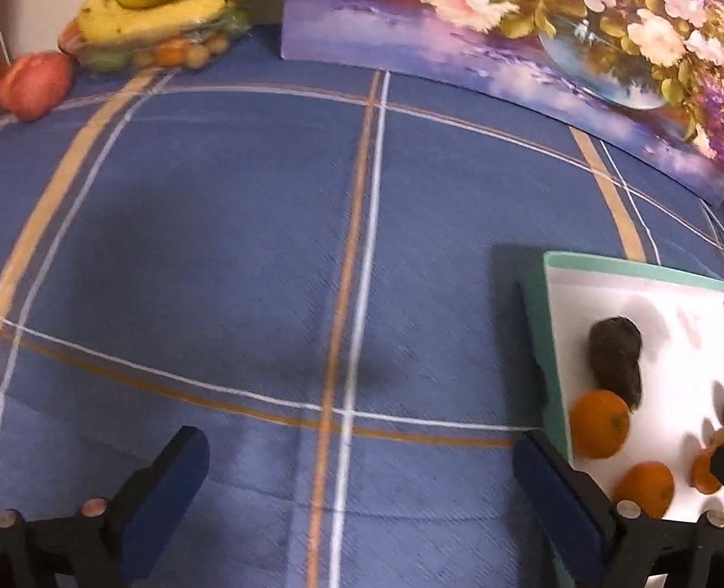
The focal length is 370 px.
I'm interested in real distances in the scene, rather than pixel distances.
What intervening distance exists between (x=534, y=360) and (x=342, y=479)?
0.12m

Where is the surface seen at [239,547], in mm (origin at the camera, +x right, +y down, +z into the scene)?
(-53, 108, 123)

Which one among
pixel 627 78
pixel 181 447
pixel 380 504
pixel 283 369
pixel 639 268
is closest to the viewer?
pixel 181 447

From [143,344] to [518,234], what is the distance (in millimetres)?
227

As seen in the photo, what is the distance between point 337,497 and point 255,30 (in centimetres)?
44.0

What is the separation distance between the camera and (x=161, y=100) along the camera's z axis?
243 millimetres

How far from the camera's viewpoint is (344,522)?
0.444 ft

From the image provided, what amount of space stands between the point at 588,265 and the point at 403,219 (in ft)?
0.38

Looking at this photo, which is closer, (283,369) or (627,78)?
(283,369)

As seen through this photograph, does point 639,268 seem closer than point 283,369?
No

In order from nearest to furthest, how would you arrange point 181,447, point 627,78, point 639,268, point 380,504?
point 181,447, point 380,504, point 639,268, point 627,78

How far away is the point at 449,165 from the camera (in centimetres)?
23.8

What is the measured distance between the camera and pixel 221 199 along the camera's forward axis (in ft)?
0.66

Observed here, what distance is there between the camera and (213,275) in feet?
0.59

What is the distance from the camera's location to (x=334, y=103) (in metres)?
0.26

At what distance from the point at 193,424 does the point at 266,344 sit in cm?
5.1

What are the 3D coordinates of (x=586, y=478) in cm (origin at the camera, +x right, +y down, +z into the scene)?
(5.7, 4.5, 7.1)

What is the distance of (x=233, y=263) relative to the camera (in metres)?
0.18

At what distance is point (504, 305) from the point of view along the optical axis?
19.4 cm

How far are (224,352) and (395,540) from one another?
11.7 centimetres

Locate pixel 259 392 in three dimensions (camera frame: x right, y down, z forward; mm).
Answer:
(-47, 44, 157)

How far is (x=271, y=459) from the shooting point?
0.472 feet

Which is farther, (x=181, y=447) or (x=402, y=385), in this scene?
(x=402, y=385)
